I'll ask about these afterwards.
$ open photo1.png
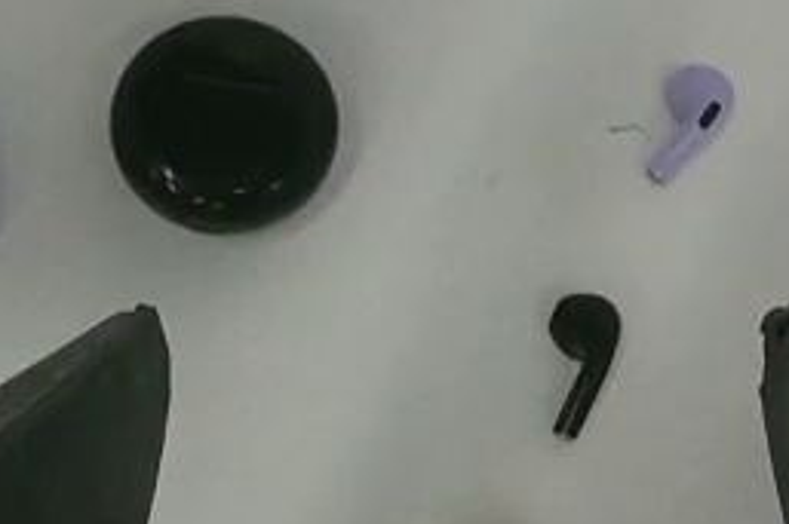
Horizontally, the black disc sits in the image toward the left.
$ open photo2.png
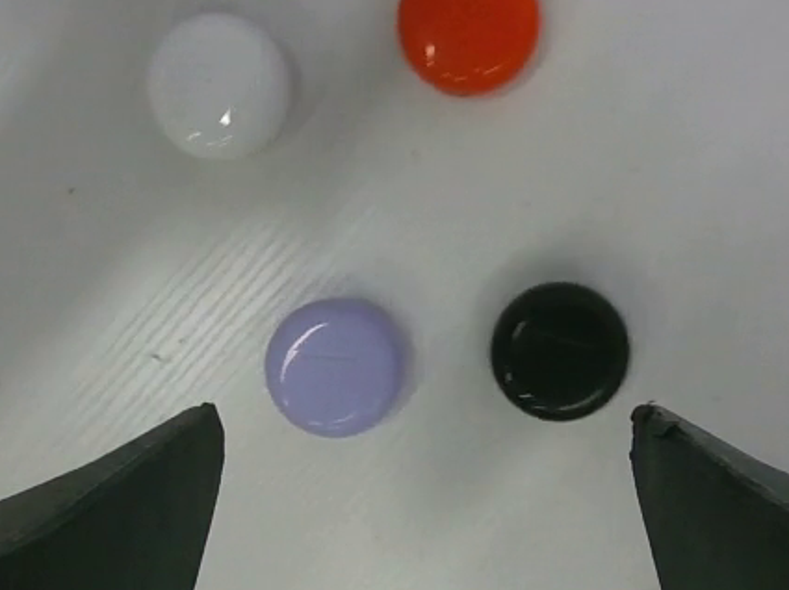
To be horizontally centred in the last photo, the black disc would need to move left.
